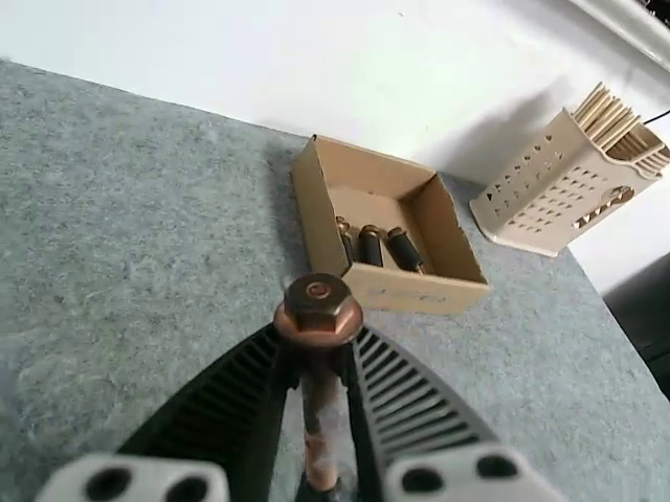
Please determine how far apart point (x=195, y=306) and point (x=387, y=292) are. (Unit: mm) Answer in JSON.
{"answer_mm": 152}
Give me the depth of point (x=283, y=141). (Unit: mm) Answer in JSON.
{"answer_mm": 482}
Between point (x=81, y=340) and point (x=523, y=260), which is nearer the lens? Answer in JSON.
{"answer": "point (x=81, y=340)"}
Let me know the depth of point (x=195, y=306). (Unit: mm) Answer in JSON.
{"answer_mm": 318}
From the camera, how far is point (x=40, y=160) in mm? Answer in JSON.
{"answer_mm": 328}
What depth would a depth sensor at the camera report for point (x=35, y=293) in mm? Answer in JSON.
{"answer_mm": 272}
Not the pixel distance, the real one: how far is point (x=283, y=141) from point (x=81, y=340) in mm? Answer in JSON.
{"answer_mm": 283}
